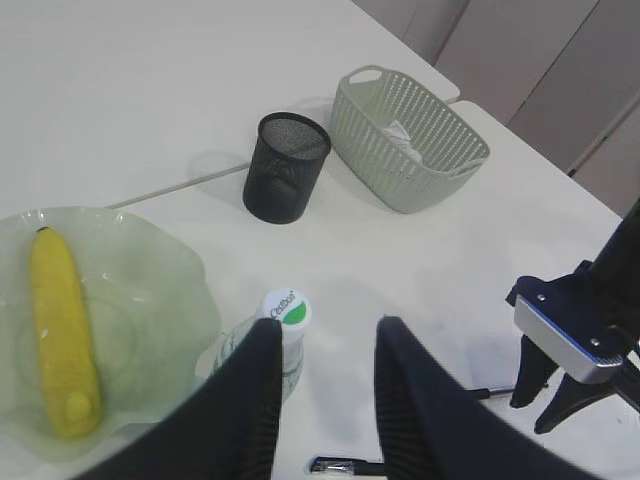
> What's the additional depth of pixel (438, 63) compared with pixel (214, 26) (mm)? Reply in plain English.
Depth-wise, pixel (438, 63) exceeds pixel (214, 26) by 1343 millimeters.
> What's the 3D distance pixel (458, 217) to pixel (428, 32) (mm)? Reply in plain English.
Pixel (458, 217) and pixel (428, 32) are 1509 millimeters apart.
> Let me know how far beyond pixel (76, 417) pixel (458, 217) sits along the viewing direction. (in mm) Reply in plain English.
The depth of pixel (458, 217) minus the depth of pixel (76, 417) comes out to 360 millimeters.
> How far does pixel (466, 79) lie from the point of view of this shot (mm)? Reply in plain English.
Looking through the camera, pixel (466, 79) is about 2121 millimeters away.
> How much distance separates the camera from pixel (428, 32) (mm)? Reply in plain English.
From the viewpoint of this photo, pixel (428, 32) is 1986 millimeters away.
